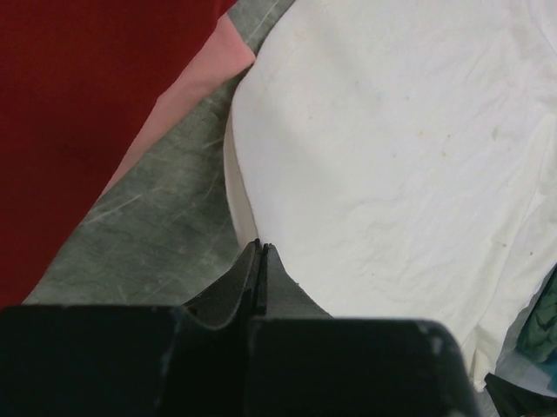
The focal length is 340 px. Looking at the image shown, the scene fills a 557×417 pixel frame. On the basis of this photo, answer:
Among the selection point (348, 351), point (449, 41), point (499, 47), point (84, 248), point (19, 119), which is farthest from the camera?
point (499, 47)

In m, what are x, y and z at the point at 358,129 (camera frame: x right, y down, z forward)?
(0.068, -0.069, 0.285)

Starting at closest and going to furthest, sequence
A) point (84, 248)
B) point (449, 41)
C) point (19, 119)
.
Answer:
point (19, 119), point (84, 248), point (449, 41)

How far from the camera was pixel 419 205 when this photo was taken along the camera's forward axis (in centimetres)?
36.1

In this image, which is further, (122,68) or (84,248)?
(84,248)

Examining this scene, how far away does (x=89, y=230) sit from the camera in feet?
0.66

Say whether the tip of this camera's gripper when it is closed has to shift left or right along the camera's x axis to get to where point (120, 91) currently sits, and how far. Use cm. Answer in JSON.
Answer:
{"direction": "left", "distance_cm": 5.9}

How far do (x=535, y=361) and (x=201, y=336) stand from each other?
2.835 feet

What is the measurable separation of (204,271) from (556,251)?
0.65 meters

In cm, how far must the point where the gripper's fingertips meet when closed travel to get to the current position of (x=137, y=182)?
10.5

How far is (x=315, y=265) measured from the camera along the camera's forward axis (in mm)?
307

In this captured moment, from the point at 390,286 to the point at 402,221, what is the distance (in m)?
0.08

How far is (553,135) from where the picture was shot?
0.47m

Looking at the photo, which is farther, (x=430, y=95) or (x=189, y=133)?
(x=430, y=95)

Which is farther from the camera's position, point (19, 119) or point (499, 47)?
point (499, 47)

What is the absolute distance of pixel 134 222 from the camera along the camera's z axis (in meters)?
0.21

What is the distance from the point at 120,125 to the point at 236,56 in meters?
0.08

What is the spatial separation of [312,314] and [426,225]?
339 mm

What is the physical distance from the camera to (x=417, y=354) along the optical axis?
0.102 ft

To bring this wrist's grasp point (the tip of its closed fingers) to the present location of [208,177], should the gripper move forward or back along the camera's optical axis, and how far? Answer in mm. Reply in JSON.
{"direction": "forward", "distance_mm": 81}

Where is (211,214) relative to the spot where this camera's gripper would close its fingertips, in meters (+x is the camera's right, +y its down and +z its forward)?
(-0.041, -0.015, 0.090)

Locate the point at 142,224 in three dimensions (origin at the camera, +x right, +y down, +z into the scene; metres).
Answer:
(-0.086, 0.009, 0.217)

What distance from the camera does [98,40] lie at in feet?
0.43

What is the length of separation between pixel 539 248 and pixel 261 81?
1.907 ft

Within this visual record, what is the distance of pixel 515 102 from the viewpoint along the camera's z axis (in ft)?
1.30

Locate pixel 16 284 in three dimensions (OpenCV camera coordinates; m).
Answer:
(-0.119, 0.034, 0.154)

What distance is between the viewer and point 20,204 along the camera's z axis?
14.3cm
